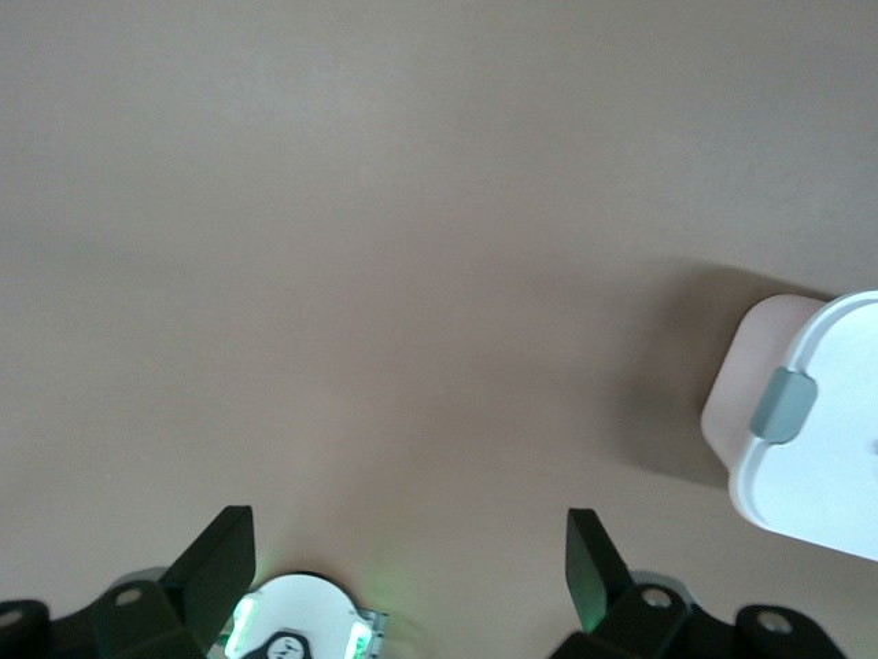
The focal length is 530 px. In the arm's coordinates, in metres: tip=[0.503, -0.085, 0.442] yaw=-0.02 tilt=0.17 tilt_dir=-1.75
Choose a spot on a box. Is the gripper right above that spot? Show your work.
Box: at (810, 426)
Spot straight below the gripper: (444, 289)
Offset right in the image ≈ 0.324 m
Offset up in the image ≈ -0.098 m
Image right, in the arm's axes = (cos(yaw), sin(yaw)) = (cos(-0.02), sin(-0.02)) = (1.000, -0.020)
Image up, in the arm's axes = (-sin(yaw), cos(yaw)) = (0.020, 1.000)
Move = offset right × image right + offset up × image up = 0.324 × (1.000, -0.020) + (-0.098) × (0.020, 1.000) = (0.322, -0.104) m
Goal = tip + move = (0.503, -0.085) + (0.322, -0.104) = (0.825, -0.189) m
Distance to move = √(0.322² + (-0.104)²) = 0.338 m
Lined up (within 0.02 m)? 0.338 ≥ 0.02, so no
